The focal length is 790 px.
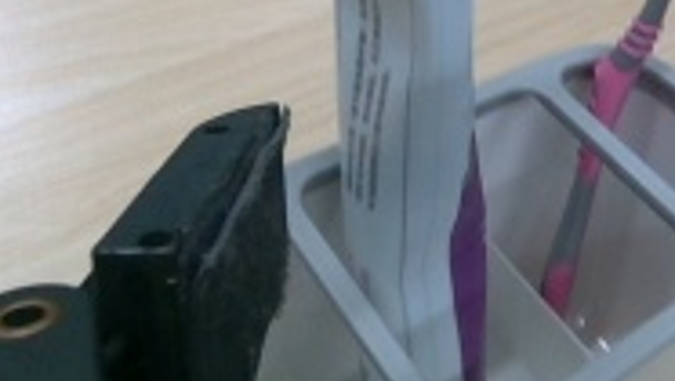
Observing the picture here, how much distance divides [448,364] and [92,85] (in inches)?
9.73

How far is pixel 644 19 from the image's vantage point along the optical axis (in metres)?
0.191

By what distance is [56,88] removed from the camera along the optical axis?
0.355m

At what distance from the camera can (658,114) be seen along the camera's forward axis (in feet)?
0.696

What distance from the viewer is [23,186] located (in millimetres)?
320

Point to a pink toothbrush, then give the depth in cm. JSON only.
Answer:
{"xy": [618, 52], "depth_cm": 20.0}

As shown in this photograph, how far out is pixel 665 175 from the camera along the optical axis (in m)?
0.218

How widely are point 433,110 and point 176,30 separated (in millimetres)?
269

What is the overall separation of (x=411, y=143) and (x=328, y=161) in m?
0.041

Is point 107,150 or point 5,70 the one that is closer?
point 107,150

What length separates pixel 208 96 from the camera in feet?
1.171

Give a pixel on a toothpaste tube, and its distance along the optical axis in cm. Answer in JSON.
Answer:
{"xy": [401, 70], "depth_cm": 13.7}

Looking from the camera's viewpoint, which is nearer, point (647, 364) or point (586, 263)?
point (647, 364)

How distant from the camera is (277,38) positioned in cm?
38.5

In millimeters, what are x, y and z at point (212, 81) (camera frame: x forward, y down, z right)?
(363, -50, -55)

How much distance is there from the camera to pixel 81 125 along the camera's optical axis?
13.45 inches

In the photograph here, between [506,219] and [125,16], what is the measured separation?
0.786ft

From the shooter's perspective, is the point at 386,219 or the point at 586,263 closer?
the point at 386,219

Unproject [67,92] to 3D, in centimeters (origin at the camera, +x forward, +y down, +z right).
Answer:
(35.4, -4.3, -11.5)
